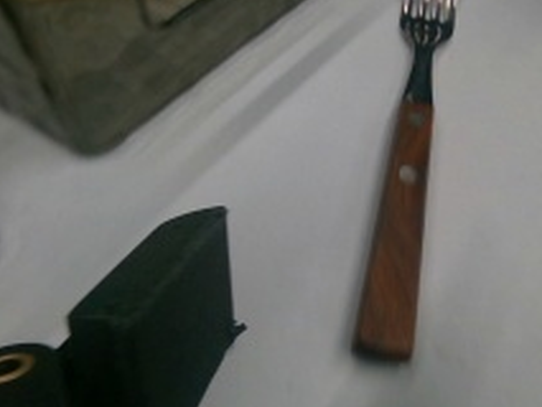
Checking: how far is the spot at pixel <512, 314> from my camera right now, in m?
0.155 meters.

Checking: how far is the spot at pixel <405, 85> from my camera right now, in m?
0.215 meters.

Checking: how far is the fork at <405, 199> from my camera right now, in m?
0.168 meters.

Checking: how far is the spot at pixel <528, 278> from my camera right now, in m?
0.161 meters.

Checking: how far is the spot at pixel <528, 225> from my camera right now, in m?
0.173 meters.

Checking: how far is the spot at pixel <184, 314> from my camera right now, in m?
0.082 meters.

